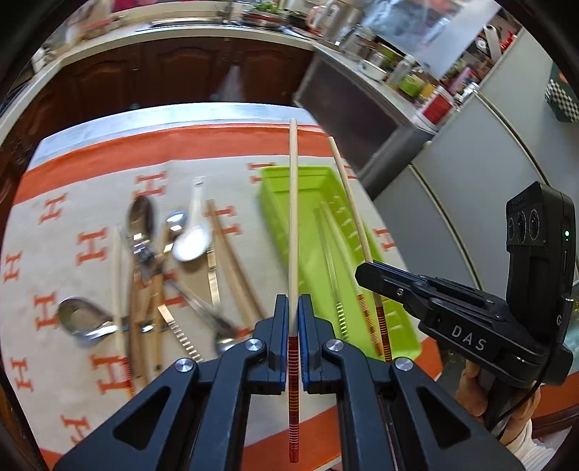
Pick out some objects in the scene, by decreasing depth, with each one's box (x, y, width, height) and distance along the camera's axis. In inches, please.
- white bowl: [358, 60, 29, 21]; 22.6 in
- red container: [421, 86, 32, 39]; 18.8 in
- green plastic tray: [259, 166, 162, 193]; 13.5 in
- metal spoon: [172, 177, 40, 85]; 9.3 in
- metal spoon: [127, 195, 28, 70]; 8.4 in

